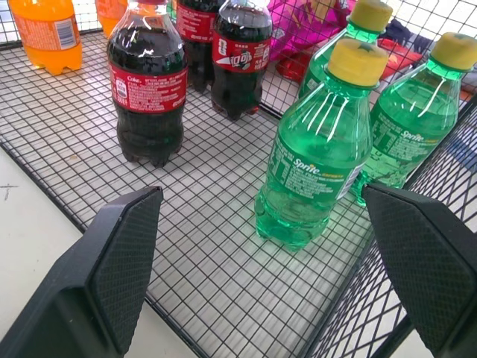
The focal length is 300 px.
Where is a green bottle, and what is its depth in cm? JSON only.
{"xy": [317, 153], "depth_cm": 17.6}
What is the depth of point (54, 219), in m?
0.233
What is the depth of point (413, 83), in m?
0.227
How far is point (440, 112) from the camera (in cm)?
22.1
